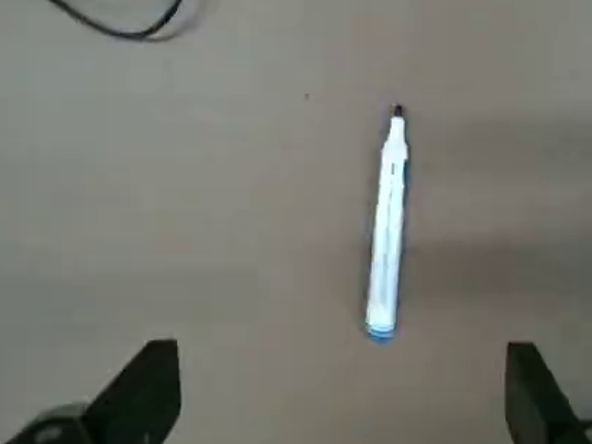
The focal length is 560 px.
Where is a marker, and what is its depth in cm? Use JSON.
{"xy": [385, 222], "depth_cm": 32.7}
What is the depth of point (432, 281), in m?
0.33
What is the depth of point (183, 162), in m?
0.33
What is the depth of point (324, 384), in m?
0.34
